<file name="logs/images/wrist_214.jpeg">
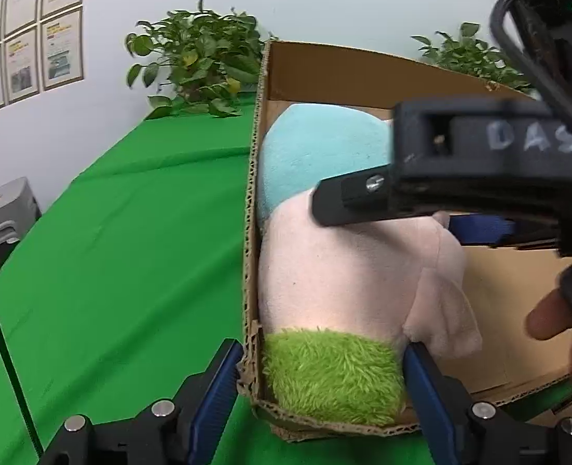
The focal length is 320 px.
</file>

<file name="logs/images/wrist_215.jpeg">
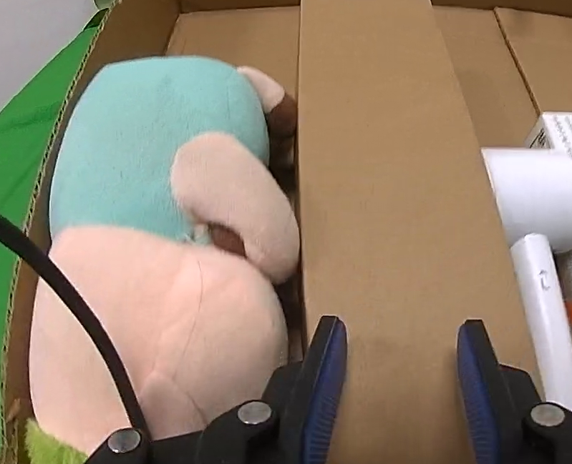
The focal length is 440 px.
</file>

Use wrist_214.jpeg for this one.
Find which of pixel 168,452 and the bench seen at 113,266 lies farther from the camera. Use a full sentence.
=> Between pixel 168,452 and the bench seen at 113,266, the object deeper in the scene is the bench seen at 113,266.
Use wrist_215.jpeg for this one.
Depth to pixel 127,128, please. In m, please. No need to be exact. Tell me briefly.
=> The depth of pixel 127,128 is 0.14 m.
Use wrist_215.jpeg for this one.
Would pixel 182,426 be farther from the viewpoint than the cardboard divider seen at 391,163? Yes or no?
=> no
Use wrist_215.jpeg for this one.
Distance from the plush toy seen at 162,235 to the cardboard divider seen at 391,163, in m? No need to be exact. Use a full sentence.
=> Going straight from the cardboard divider seen at 391,163 to the plush toy seen at 162,235 covers 0.09 m.
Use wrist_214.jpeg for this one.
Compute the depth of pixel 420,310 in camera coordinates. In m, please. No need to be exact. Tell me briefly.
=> In camera coordinates, pixel 420,310 has a depth of 0.12 m.
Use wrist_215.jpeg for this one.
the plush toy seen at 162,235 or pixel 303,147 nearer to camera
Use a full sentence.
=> For the plush toy seen at 162,235 versus pixel 303,147, closer to the camera is the plush toy seen at 162,235.
